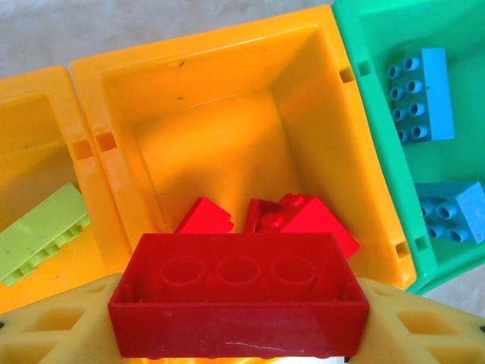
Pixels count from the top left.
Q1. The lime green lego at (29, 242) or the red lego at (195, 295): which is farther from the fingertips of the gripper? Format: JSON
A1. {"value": "lime green lego"}

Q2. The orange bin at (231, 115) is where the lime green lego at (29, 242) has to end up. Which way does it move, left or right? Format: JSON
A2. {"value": "right"}

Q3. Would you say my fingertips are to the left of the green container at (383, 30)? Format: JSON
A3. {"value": true}

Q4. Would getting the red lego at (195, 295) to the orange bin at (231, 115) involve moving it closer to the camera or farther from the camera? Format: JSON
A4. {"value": "farther"}

